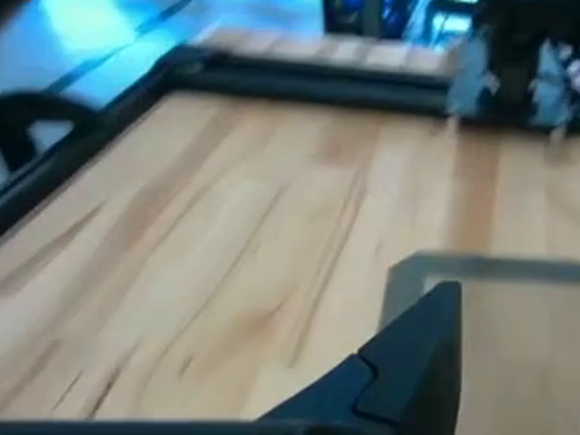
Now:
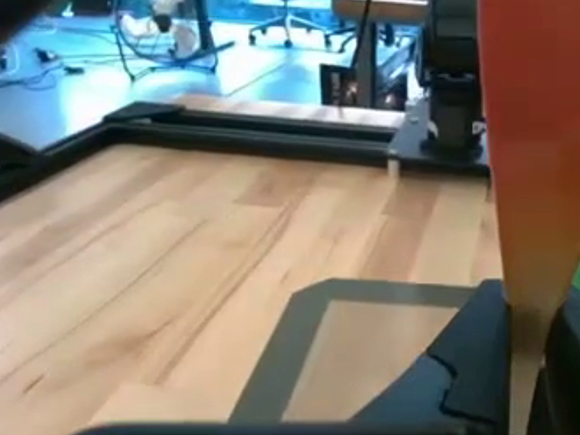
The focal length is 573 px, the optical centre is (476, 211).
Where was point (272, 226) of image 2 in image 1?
[350, 191]
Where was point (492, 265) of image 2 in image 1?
[568, 236]
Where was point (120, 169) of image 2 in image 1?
[186, 125]
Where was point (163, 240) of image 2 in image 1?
[252, 209]
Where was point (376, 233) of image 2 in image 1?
[450, 199]
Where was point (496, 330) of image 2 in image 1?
on the gripper
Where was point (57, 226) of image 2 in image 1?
[147, 193]
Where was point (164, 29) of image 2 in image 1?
out of view
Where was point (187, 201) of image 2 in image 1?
[262, 163]
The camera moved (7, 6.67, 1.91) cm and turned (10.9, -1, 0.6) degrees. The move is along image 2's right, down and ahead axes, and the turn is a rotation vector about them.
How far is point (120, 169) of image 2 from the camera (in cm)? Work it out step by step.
Match in image 1: (186, 125)
Lens distortion: small
Corrected for the turn = (186, 125) rotated by (-10.9, 1, -0.6) degrees = (201, 238)
Parallax in x = 201 − 120 = 81 px
Pixels from centre = 201 − 476 = -275 px
Depth = (focal length × move right − pixels from centre × move ahead) / parallax = (573 × 7 − (-275) × 1.91) / 81 = (4011 − (-525.25)) / 81 = 4536.25 / 81 = 56.0 cm
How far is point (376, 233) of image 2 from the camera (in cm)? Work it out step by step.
Match in image 1: (450, 199)
Lens distortion: small
Corrected for the turn = (450, 199) rotated by (-10.9, 1, -0.6) degrees = (460, 309)
Parallax in x = 460 − 376 = 84 px
Pixels from centre = 460 − 476 = -16 px
Depth = (focal length × move right − pixels from centre × move ahead) / parallax = (573 × 7 − (-16) × 1.91) / 84 = (4011 − (-30.56)) / 84 = 4041.56 / 84 = 48.1 cm
